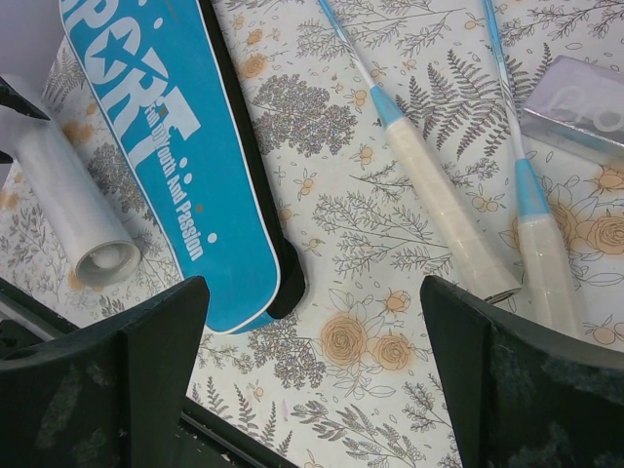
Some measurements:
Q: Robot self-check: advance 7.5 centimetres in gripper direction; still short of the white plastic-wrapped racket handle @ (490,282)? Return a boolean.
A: false
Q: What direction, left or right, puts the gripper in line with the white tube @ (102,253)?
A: left
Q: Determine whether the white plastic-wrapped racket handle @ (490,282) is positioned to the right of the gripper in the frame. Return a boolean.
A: true
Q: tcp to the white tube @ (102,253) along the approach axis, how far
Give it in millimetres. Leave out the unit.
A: 168
